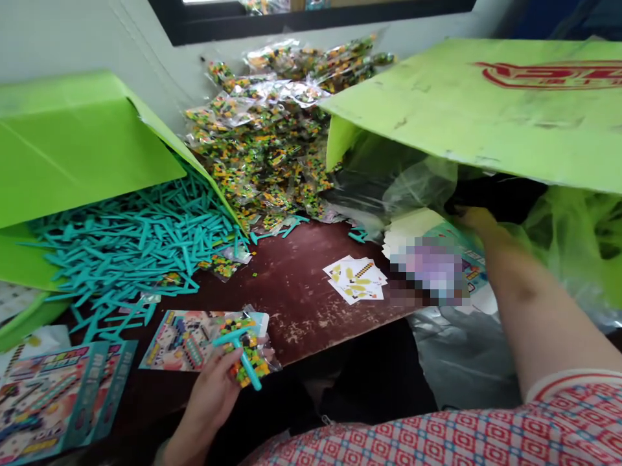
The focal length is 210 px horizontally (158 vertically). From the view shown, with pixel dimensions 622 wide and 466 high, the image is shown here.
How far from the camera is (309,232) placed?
0.621 metres

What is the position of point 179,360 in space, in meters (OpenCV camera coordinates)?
(-0.252, 0.323, 0.403)

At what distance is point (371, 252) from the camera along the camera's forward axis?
0.550m

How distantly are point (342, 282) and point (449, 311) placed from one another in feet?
1.012

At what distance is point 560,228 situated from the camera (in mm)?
436

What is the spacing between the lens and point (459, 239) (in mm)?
483

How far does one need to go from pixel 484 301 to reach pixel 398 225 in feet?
0.903

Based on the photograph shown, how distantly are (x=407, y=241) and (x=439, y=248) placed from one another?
0.073 m

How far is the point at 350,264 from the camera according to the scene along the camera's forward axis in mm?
533

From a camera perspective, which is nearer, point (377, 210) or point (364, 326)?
point (364, 326)

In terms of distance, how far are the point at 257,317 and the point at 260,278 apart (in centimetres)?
13.1

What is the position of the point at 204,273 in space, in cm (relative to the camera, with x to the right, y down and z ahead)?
(-28.2, 14.2, 55.7)

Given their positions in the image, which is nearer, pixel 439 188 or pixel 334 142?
pixel 334 142

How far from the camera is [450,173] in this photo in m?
0.471

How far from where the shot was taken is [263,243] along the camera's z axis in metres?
0.610

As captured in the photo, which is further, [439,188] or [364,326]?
[439,188]

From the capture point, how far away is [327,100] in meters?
0.388

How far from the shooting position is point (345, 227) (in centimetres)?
62.6

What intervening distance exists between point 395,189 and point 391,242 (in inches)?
7.26

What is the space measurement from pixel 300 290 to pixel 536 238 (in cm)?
60.4

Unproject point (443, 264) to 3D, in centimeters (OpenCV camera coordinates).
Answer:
(30.0, 9.4, 46.0)
